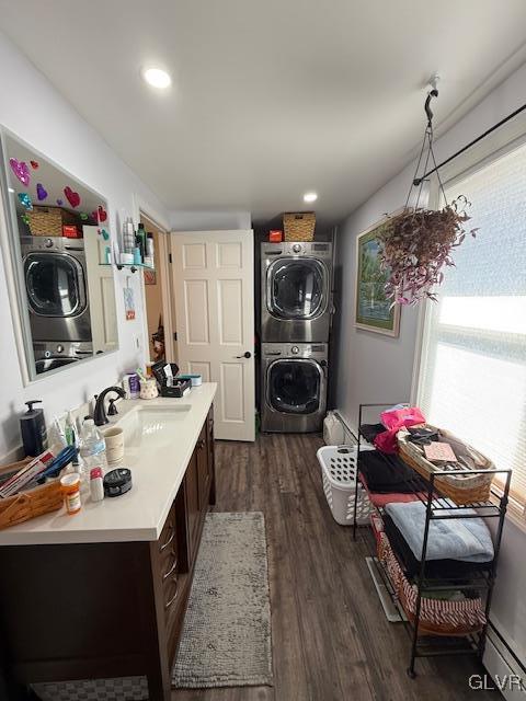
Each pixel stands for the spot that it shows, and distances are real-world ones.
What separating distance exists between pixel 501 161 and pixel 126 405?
2119mm

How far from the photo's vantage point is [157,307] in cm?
323

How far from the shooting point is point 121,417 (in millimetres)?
1435

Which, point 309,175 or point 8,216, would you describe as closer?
point 8,216

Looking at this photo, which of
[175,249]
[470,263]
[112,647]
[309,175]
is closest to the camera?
[112,647]

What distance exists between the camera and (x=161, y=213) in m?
2.61

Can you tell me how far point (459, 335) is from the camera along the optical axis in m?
1.44

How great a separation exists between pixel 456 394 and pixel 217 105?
5.97 feet

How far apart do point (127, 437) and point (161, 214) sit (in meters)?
2.05

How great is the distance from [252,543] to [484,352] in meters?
1.67

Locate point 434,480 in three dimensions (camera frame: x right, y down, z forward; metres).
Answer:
(0.68, 0.51, 1.14)

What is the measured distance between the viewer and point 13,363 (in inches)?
39.6

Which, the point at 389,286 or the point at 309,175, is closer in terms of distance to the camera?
the point at 389,286

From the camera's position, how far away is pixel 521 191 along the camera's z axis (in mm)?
1116

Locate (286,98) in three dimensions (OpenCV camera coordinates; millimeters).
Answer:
(105, -1121, 1273)

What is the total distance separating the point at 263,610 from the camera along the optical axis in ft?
4.59

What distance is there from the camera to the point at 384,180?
7.03 ft

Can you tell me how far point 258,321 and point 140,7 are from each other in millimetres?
2850

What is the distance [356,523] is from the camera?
73.0 inches

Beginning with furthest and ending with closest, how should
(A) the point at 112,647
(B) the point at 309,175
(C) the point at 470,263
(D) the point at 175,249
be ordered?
(D) the point at 175,249, (B) the point at 309,175, (C) the point at 470,263, (A) the point at 112,647

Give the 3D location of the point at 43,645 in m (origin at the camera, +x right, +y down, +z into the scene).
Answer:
(-0.71, 0.95, 0.92)

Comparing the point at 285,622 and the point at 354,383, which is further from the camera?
the point at 354,383

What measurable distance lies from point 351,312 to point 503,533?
2166 mm
